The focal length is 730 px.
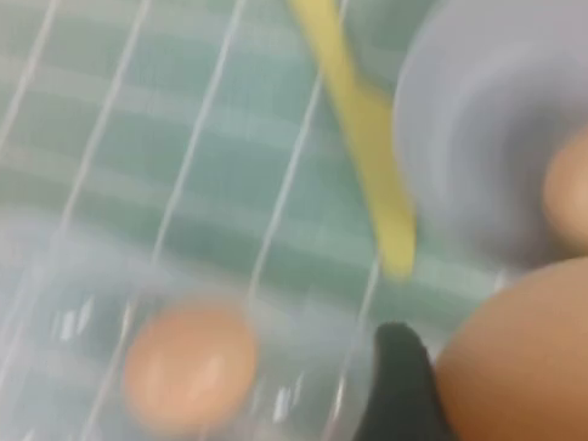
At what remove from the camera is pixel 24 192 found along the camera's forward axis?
0.34 meters

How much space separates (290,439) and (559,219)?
0.13 metres

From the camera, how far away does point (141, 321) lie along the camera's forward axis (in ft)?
1.01

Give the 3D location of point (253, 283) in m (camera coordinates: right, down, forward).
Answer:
(-0.017, 0.026, 0.298)

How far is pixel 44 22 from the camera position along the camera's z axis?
35.7 centimetres

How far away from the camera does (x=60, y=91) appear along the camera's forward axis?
34.5cm

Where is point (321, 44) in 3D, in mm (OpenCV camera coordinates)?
(12, -76, 319)

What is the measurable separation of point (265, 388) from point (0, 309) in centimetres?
12.7

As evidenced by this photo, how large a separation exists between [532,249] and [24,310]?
8.42 inches

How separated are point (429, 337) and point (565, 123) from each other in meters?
0.10

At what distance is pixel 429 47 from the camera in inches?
10.62

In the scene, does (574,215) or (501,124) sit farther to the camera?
(501,124)

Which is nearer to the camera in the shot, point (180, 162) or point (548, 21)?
point (548, 21)

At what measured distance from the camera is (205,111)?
1.062 feet

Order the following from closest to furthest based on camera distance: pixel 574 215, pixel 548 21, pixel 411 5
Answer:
pixel 574 215
pixel 548 21
pixel 411 5

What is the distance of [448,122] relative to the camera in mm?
293

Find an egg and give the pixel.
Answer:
(574, 389)

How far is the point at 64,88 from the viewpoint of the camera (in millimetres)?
344
